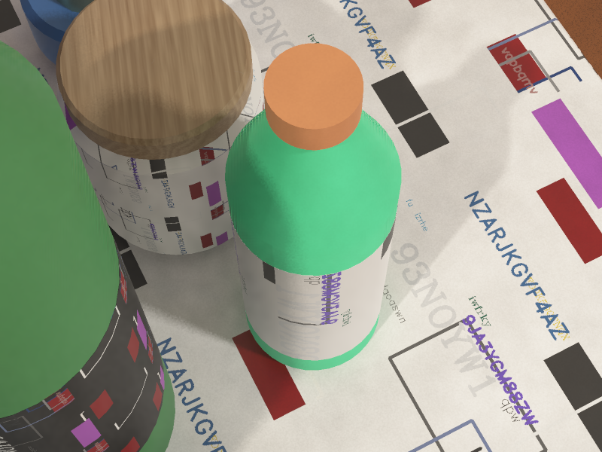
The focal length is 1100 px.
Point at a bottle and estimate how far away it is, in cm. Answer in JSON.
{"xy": [313, 210], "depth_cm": 35.6}
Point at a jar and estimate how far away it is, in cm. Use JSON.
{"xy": [159, 114], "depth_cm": 42.2}
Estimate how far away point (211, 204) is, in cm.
46.8
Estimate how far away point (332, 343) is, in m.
0.459
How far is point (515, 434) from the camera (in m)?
0.477
